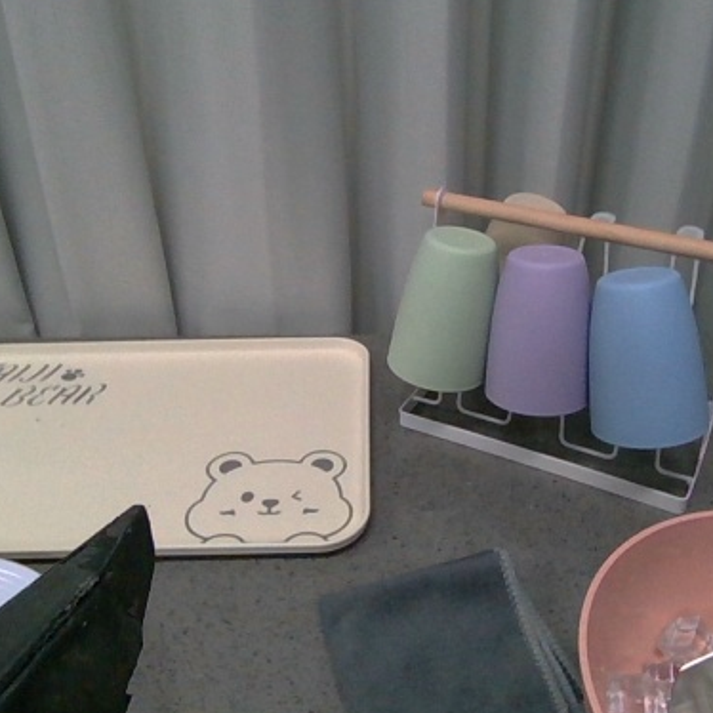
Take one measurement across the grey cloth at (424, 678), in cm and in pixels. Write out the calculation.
True size ≈ 12.2 cm
Edges: (343, 701), (555, 643)
Apparent size = √((555 − 343)² + (701 − 643)²) = 220 px
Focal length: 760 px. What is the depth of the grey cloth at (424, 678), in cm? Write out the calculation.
Distance from the camera = focal length × true size ÷ apparent size = 760 × 12.2 ÷ 220 = 42.1 cm
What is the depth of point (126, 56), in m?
0.638
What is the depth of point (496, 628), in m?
0.440
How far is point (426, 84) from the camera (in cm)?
65.3
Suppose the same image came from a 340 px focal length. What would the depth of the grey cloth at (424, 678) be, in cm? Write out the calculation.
Distance from the camera = focal length × true size ÷ apparent size = 340 × 12.2 ÷ 220 = 18.9 cm
